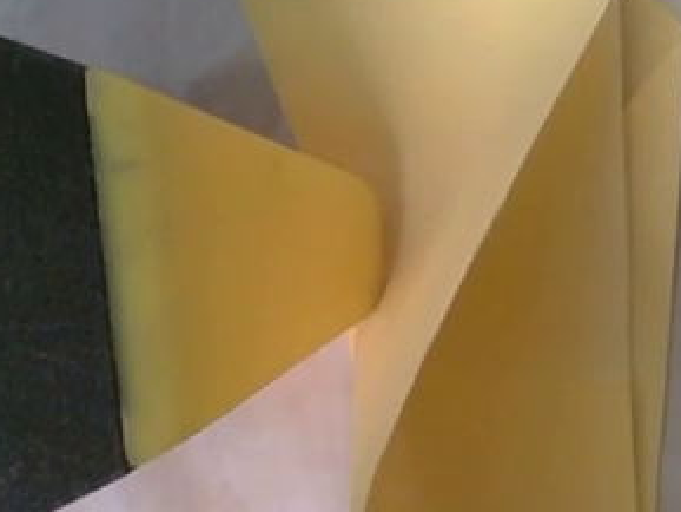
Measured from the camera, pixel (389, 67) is 4.5 in away.
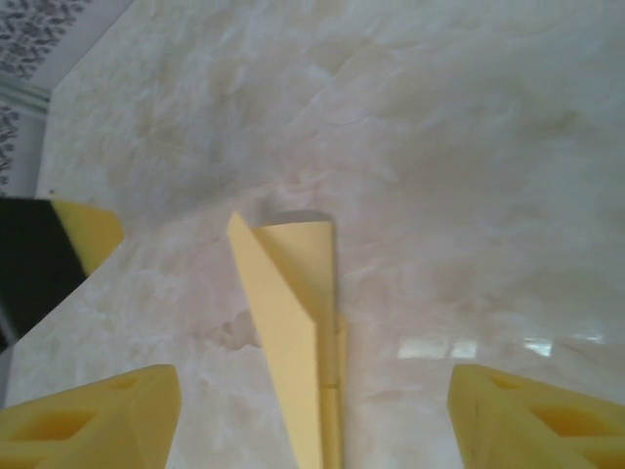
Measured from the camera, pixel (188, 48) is 14.7 in away.
